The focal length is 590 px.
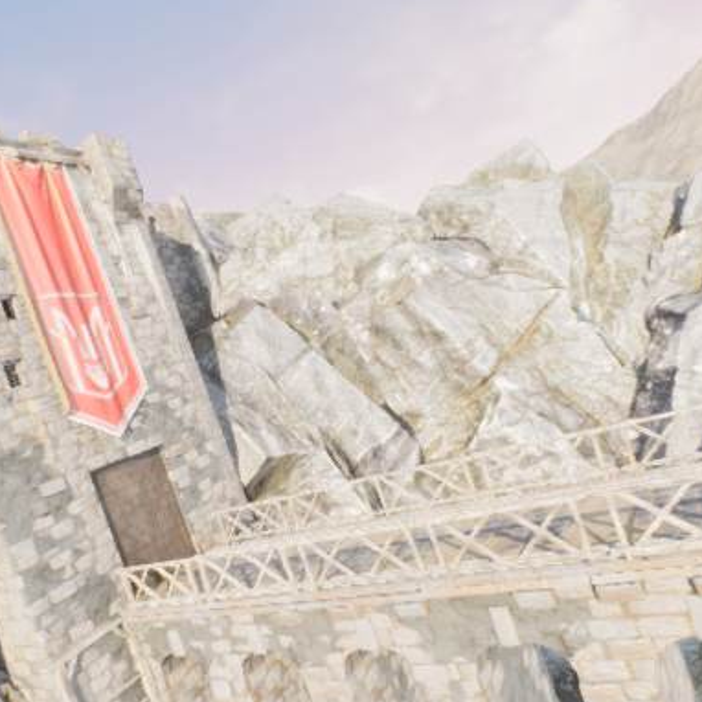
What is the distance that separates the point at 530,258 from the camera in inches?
1159

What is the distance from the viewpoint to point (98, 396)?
16772mm

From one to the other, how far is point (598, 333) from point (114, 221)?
67.8 ft

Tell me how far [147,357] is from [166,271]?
7.84m

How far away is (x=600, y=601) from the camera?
10119 millimetres

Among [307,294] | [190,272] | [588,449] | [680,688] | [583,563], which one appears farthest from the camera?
[307,294]

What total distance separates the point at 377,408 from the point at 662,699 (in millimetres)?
17217

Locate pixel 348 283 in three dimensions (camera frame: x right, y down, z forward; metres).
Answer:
(-0.29, -3.34, 30.46)

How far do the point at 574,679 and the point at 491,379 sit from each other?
1204 centimetres

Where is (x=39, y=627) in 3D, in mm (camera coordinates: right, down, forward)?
(-7709, 6842, 13286)

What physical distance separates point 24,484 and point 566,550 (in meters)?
12.7

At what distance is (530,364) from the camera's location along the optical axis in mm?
27174

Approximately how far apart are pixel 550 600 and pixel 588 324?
19.4 meters

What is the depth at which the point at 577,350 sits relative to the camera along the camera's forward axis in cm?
2723

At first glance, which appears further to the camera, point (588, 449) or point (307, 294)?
point (307, 294)

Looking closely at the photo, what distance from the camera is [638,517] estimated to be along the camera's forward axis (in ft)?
37.2

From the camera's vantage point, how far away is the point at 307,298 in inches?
1165

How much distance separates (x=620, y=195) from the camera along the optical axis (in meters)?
32.3

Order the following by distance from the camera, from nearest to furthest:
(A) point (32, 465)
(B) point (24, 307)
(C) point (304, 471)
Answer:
(A) point (32, 465)
(B) point (24, 307)
(C) point (304, 471)

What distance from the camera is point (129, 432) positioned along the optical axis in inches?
695

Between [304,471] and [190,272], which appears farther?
[190,272]

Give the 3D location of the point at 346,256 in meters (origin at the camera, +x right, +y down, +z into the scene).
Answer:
(-0.39, -4.78, 30.85)
